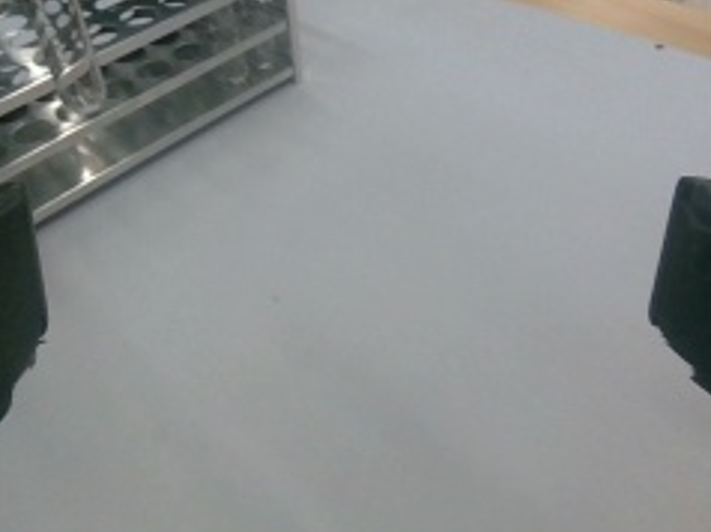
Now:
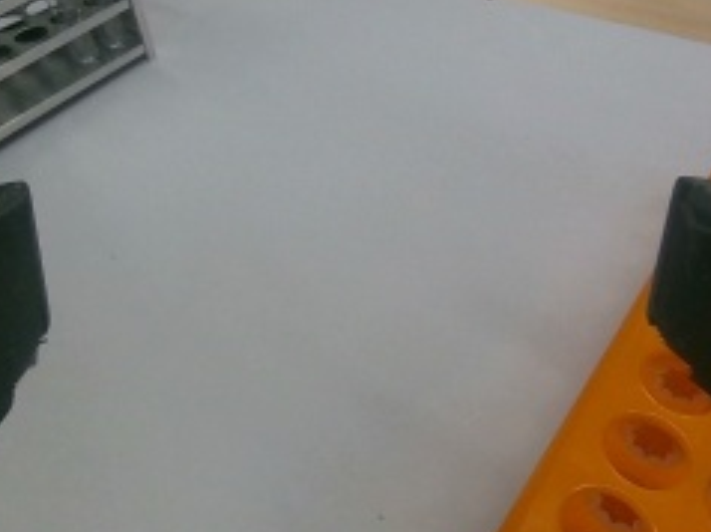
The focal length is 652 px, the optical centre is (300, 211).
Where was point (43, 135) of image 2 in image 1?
[190, 155]
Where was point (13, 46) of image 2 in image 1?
[172, 63]
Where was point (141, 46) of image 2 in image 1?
[290, 69]
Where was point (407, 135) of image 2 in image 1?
[583, 196]
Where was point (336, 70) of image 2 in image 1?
[496, 113]
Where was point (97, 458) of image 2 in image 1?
[276, 528]
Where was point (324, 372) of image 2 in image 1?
[518, 460]
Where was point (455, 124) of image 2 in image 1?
[636, 188]
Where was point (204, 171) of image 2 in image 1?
[365, 213]
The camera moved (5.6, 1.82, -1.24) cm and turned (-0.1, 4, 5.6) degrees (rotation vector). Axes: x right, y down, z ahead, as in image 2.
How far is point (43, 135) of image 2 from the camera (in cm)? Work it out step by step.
Same point in image 1: (190, 155)
Lens distortion: small
Corrected for the turn = (190, 155) rotated by (0.1, -4, -5.6) degrees = (137, 166)
Parallax in x = 137 - 43 = 94 px
Pixels from centre = 137 - 300 = -163 px
Depth = (focal length * move right - pixels from centre * move ahead) / parallax = (652 * 5.6 - (-163) * (-1.24)) / 94 = (3651.2 - 202.12) / 94 = 3449.08 / 94 = 36.7 cm
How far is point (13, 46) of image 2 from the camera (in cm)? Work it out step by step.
Same point in image 1: (172, 63)
Lens distortion: small
Corrected for the turn = (172, 63) rotated by (0.1, -4, -5.6) degrees = (110, 75)
Parallax in x = 110 - 13 = 97 px
Pixels from centre = 110 - 300 = -190 px
Depth = (focal length * move right - pixels from centre * move ahead) / parallax = (652 * 5.6 - (-190) * (-1.24)) / 97 = (3651.2 - 235.6) / 97 = 3415.6 / 97 = 35.2 cm
